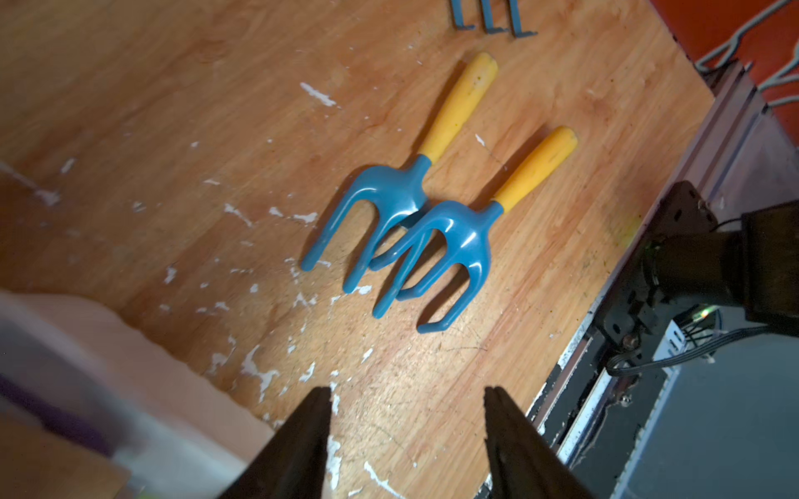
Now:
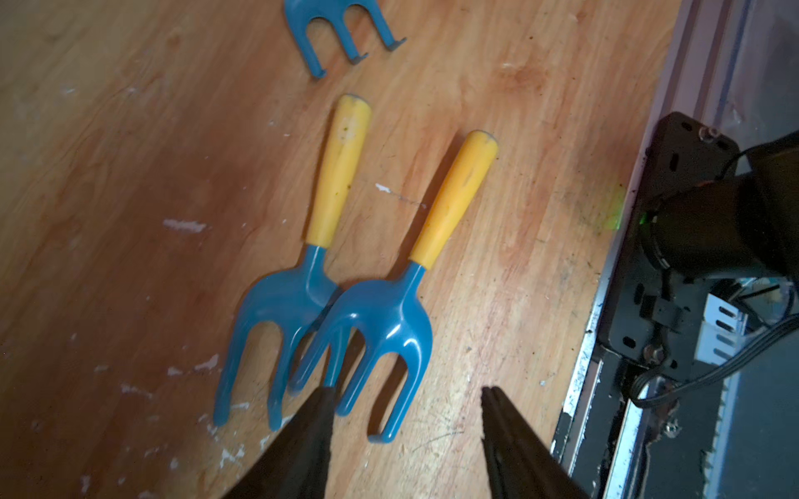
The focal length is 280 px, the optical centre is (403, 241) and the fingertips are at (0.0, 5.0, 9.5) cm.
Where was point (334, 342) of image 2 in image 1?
[417, 240]
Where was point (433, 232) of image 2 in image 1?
[517, 185]
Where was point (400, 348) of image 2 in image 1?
[469, 264]
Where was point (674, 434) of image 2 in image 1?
[626, 405]
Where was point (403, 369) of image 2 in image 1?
[462, 282]
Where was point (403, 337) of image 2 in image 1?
[474, 257]
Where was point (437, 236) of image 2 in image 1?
[519, 190]
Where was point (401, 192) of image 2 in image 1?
[492, 150]
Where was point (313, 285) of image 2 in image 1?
[414, 188]
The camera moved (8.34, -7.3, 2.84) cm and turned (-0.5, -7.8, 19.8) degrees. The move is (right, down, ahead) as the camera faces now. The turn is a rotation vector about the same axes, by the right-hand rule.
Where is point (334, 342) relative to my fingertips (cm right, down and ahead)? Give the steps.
Same point in image 1: (417, 240)
Lens distortion: small
With the camera's turn undone = (417, 240) rotated by (0.5, 7.8, -19.8) degrees = (453, 226)
Shift in x = 453 - 334 = 119 px
Pixels from centre = 453 - 403 = 50 px
Depth = (focal length * move right - pixels from centre * move ahead) / shift = (280 * 8.34 - 50 * 2.84) / 119 = (2335.2 - 142) / 119 = 2193.2 / 119 = 18.4 cm
Right of the camera ~ -4.6 cm
Down from the camera ~ 6.2 cm
Offset = (right, down, depth) - fingertips = (-4.6, 6.2, 18.4) - (0.0, 5.0, 9.5) = (-4.6, 1.2, 8.9) cm
Between the fingers? no
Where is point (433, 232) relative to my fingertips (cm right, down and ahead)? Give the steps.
Same point in image 1: (517, 185)
Lens distortion: small
With the camera's turn undone = (517, 185) rotated by (0.5, 7.8, -19.8) degrees = (535, 134)
Shift in x = 535 - 433 = 102 px
Pixels from centre = 535 - 403 = 132 px
Depth = (focal length * move right - pixels from centre * move ahead) / shift = (280 * 8.34 - 132 * 2.84) / 102 = (2335.2 - 374.88) / 102 = 1960.32 / 102 = 19.2 cm
Right of the camera = (x - centre x) * depth / focal length = (433 - 403) * 19.2 / 280 = 2.1 cm
Down from the camera = (y - centre y) * depth / focal length = (232 - 241) * 19.2 / 280 = -0.6 cm
Offset = (right, down, depth) - fingertips = (2.1, -0.6, 19.2) - (0.0, 5.0, 9.5) = (2.1, -5.6, 9.7) cm
Between the fingers? no
